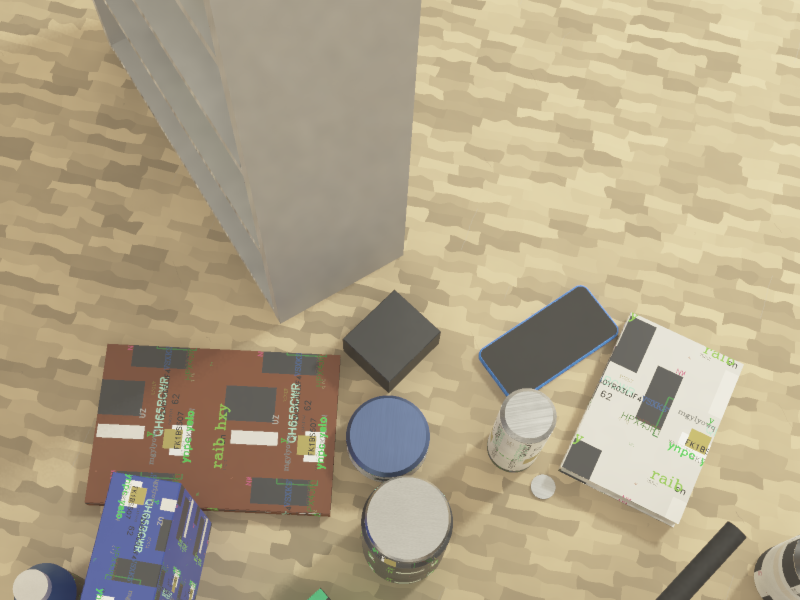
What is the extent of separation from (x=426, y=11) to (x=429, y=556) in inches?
26.82

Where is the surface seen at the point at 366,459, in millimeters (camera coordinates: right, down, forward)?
(-33, 159, 1123)

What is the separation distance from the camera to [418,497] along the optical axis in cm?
100.5

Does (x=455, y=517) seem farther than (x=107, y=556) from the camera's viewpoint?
Yes

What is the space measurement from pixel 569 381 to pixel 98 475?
19.54 inches

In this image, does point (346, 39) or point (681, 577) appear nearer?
point (346, 39)

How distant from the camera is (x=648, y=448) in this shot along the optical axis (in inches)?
45.25

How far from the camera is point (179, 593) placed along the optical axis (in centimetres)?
101.5

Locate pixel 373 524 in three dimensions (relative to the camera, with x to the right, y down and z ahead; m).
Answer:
(-0.023, 0.199, 0.995)

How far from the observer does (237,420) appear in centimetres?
115.7

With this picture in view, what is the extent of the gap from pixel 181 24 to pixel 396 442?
45.5 cm

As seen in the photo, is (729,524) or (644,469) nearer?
(729,524)

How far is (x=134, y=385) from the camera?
3.831 ft

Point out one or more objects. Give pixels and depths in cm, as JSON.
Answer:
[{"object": "jar", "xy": [405, 529], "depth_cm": 99.4}, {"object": "coin", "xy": [543, 486], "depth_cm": 115.1}]

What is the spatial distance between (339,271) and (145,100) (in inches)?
12.77

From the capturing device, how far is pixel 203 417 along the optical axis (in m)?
1.157

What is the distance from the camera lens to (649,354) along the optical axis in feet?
3.890

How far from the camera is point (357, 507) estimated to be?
1141mm
